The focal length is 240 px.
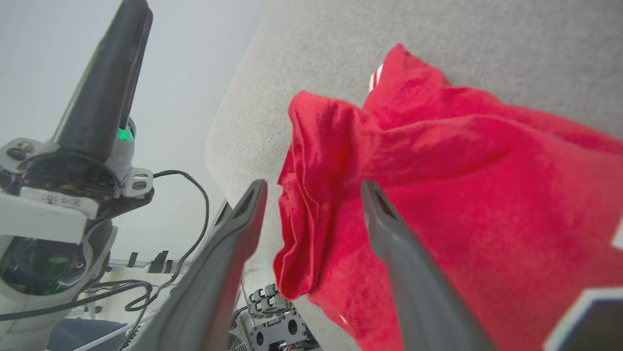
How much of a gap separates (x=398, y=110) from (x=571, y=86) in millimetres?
83

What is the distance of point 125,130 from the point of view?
143mm

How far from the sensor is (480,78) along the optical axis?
140 millimetres

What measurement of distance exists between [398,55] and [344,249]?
0.142m

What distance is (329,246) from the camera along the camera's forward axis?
0.163 meters

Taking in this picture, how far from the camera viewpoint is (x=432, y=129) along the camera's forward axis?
124 millimetres

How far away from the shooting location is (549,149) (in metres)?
0.102

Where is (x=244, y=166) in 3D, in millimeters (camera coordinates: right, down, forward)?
(-85, -9, 307)

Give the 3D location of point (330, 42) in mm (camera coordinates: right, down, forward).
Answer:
(23, -144, 259)

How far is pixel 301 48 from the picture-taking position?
29.9cm

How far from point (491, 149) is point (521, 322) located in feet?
0.260

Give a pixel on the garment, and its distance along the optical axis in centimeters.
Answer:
(462, 194), 12.4 centimeters

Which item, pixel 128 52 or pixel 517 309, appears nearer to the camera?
pixel 517 309

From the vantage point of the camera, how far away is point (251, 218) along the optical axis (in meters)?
0.085

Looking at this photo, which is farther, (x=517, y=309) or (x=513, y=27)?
(x=513, y=27)

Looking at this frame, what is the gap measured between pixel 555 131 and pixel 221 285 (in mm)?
154

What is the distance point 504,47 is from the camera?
0.136 meters
